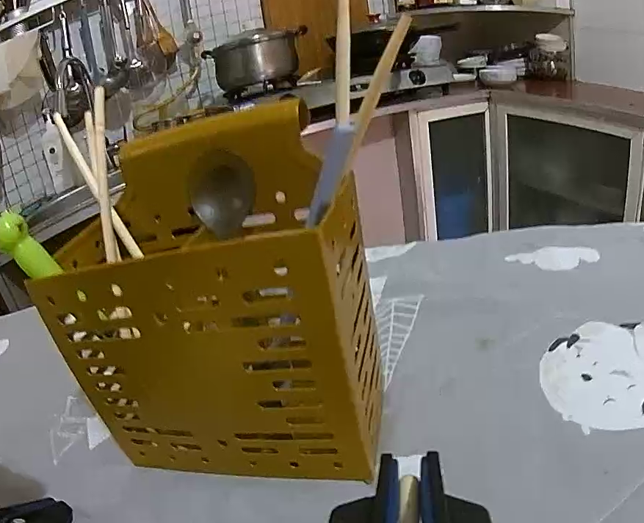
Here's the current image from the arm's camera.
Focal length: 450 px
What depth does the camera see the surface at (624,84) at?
1.370 m.

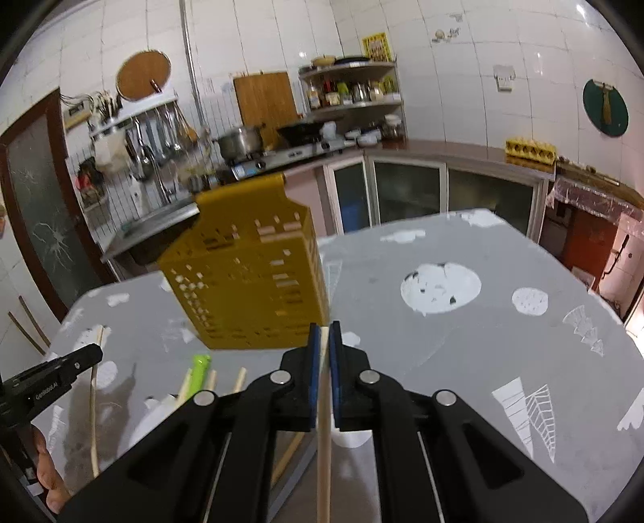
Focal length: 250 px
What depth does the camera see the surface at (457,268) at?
0.312 m.

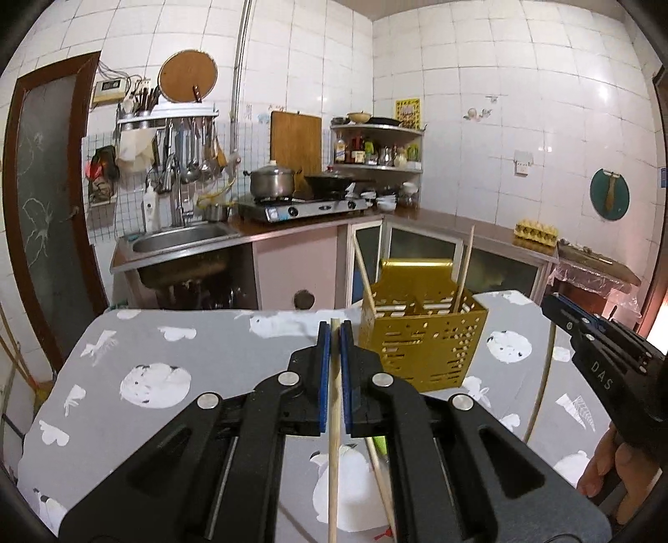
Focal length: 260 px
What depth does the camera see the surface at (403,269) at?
0.326 m.

